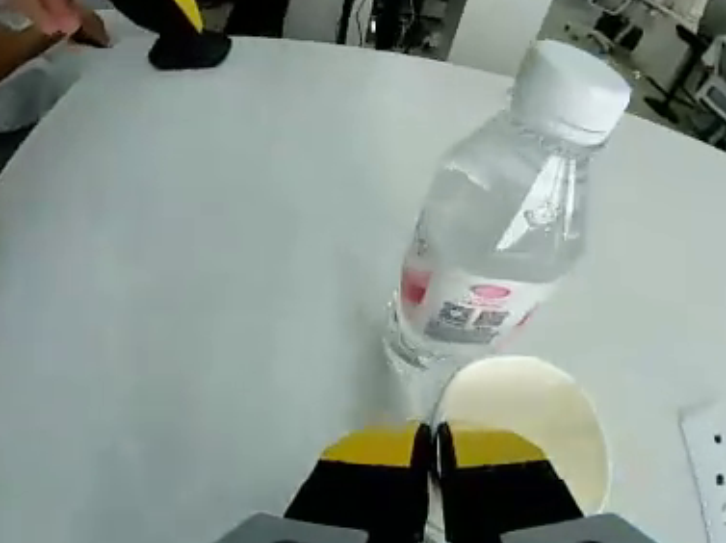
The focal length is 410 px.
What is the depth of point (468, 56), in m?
1.979
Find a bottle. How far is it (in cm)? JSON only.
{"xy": [503, 233], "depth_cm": 12.4}
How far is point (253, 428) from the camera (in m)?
0.179
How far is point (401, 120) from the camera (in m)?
0.387
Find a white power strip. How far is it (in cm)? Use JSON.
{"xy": [719, 513], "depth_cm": 18.9}
